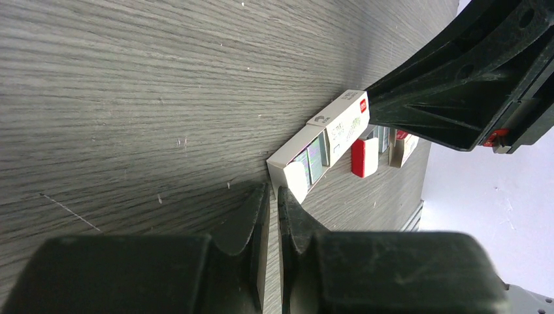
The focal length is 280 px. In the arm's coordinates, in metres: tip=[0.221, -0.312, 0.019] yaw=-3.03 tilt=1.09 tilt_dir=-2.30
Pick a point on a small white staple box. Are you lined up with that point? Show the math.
Small white staple box: pixel (298, 163)
Where the gripper would land if lowered straight down: (263, 190)
Error right in the picture ≈ 0.012 m
Error up in the picture ≈ 0.014 m
Picture right, in the arm's axes = (cos(yaw), sin(yaw)) = (cos(-3.03), sin(-3.03)) = (-0.994, -0.111)
Picture up, in the arm's axes = (-sin(yaw), cos(yaw)) = (0.111, -0.994)
Move = error right × picture right + error up × picture up = 0.012 × (-0.994, -0.111) + 0.014 × (0.111, -0.994) = (-0.010, -0.015) m
Goal = tip + move = (0.221, -0.312) + (-0.010, -0.015) = (0.211, -0.327) m
Length of the move = √((-0.010)² + (-0.015)²) = 0.018 m
Lined up (within 0.02 m)? 0.018 < 0.02, so yes
